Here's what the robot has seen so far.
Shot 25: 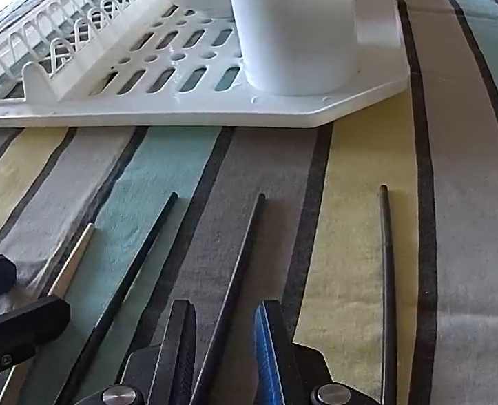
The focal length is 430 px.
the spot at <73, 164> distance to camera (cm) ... 22.9
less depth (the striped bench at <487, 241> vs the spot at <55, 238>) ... striped bench at <487, 241>
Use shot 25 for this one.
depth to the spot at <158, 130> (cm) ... 23.7
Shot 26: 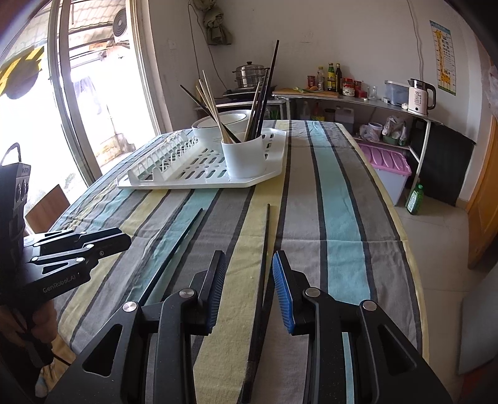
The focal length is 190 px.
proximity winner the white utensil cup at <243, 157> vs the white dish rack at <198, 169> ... white utensil cup
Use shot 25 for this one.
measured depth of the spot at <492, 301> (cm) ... 14.2
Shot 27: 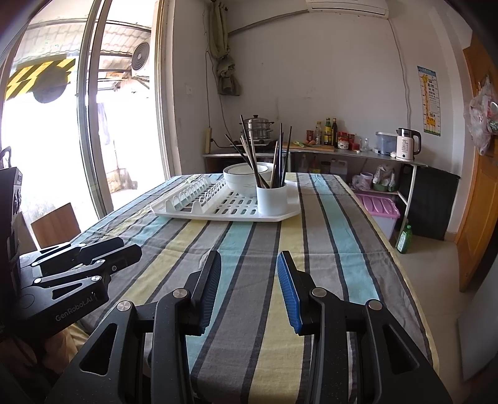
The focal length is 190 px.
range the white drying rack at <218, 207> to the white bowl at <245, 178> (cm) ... 9.9
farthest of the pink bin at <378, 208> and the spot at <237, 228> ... pink bin at <378, 208>
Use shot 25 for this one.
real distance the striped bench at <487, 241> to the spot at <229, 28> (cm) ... 24.4
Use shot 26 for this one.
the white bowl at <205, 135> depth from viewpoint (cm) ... 37.0
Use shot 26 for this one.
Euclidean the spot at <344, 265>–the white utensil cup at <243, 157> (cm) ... 20.7
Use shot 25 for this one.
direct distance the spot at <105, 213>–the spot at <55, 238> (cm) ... 2.7
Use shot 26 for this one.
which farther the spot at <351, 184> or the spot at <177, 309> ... spot at <351, 184>
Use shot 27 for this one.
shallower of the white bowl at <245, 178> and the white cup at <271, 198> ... white cup
